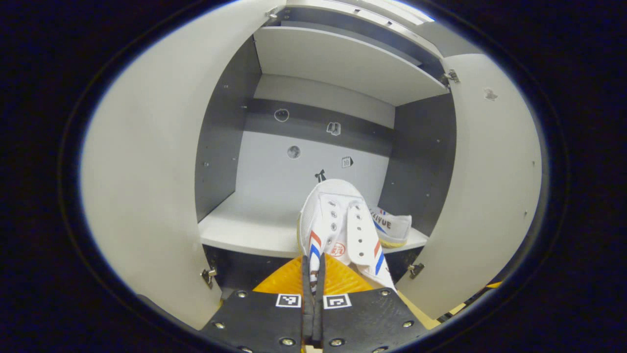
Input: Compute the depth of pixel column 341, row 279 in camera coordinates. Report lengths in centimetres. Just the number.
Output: 8.5
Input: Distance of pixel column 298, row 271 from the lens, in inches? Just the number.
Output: 3.8
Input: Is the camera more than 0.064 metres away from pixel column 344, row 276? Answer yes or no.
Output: yes
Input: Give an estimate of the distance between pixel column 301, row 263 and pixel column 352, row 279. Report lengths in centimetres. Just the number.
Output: 4.4
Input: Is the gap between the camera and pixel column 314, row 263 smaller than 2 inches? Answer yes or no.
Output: no
